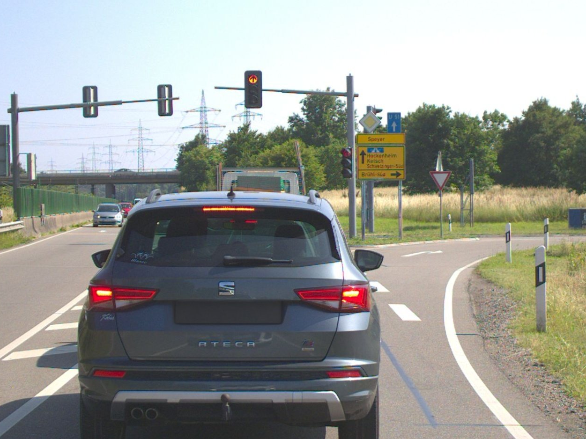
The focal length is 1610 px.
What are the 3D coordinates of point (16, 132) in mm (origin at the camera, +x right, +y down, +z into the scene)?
(-10929, -3409, 63489)

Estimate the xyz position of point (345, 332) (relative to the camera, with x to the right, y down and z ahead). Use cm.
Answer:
(30, 63, 895)

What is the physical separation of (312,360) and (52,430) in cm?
261

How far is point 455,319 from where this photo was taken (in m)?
21.6

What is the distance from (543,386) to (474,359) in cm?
195

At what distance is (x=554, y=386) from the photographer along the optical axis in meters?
14.2

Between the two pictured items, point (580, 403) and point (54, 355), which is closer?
point (580, 403)

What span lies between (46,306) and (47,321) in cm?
308

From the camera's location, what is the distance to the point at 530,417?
11.8m

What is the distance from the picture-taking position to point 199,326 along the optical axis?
8958mm

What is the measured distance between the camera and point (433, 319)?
21.5m

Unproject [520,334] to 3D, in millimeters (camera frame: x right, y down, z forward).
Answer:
(2789, 1409, 19649)

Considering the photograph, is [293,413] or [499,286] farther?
[499,286]

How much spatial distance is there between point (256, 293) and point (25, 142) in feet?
183

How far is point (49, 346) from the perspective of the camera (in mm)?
17300

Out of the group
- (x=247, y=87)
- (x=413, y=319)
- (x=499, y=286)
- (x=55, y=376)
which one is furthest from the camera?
(x=247, y=87)

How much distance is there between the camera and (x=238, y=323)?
29.6 ft

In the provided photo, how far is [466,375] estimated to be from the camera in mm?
14620

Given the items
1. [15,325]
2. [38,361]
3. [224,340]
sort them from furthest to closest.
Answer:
[15,325] > [38,361] > [224,340]

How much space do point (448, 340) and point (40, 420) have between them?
7935mm

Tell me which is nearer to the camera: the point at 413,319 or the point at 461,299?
the point at 413,319

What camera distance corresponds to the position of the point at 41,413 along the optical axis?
1176 cm

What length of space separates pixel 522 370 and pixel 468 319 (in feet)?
20.1
